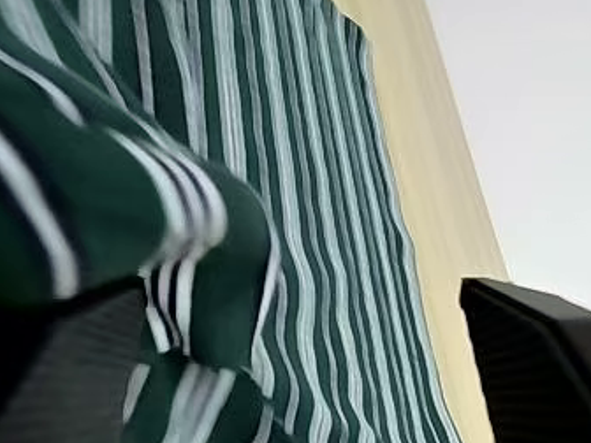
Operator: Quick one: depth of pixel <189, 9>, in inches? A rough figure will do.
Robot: 8
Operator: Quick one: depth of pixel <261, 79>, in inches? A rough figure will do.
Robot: 10
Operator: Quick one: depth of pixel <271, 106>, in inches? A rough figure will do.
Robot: 10
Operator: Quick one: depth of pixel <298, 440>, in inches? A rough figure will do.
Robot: 7
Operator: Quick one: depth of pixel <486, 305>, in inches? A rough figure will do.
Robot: 3
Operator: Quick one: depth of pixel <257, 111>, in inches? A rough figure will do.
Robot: 9
